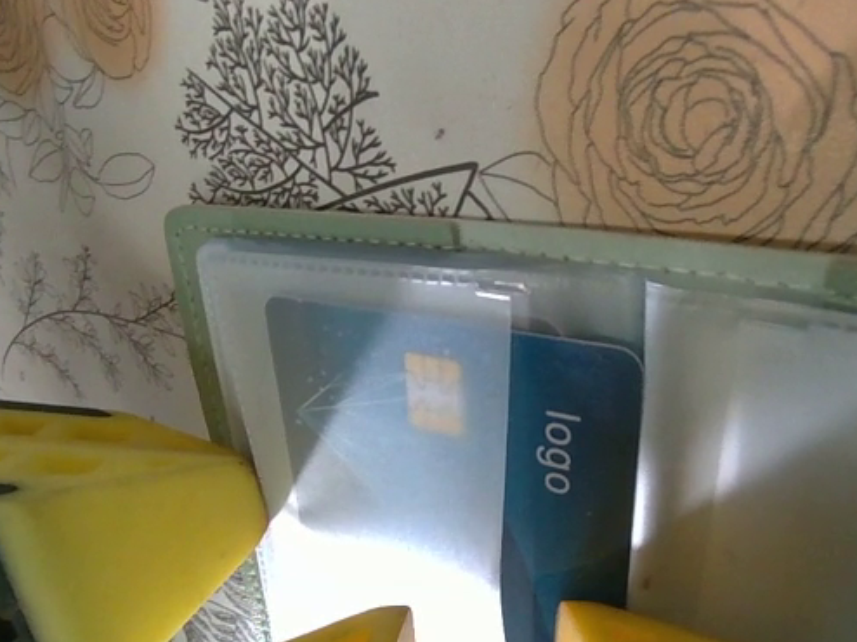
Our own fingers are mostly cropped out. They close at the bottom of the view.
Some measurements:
Sideways, where's the blue credit card seen at x=575, y=405 compared to the fingertips, in cm? Number only. Use signs: + is right.
=> 1.0
up or down, tool frame, gripper line to the blue credit card seen at x=575, y=405, how far
Answer in cm. Number only. Positive means down.
=> -3.6
